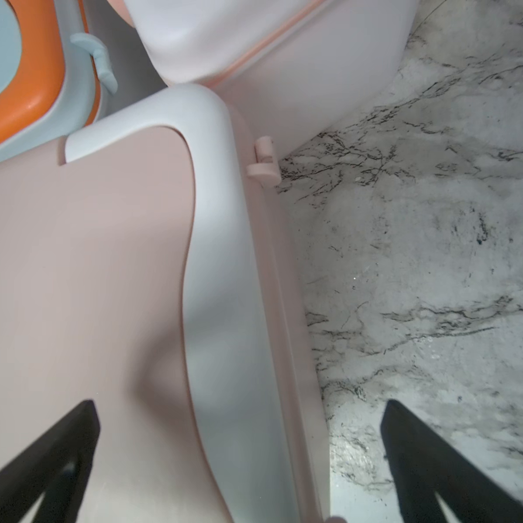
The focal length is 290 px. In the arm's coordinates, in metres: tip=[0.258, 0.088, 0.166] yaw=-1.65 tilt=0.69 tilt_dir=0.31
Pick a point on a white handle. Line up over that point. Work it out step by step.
White handle: at (223, 272)
Spot straight below the gripper: (244, 419)
Offset right in the picture ≈ -0.008 m
Offset up in the picture ≈ 0.046 m
Picture right, in the arm's axes = (cos(yaw), sin(yaw)) = (cos(-1.65), sin(-1.65)) = (-0.079, -0.997)
Picture up, in the arm's axes = (-sin(yaw), cos(yaw)) = (0.997, -0.079)
Move = offset right * picture right + offset up * picture up = -0.008 * (-0.079, -0.997) + 0.046 * (0.997, -0.079) = (0.046, 0.004) m
New position = tip + move = (0.258, 0.088) + (0.046, 0.004) = (0.304, 0.092) m
Distance to move = sqrt(0.046^2 + 0.004^2) = 0.046 m
Lined up before the move (within 0.02 m)? 0.046 >= 0.02, so no
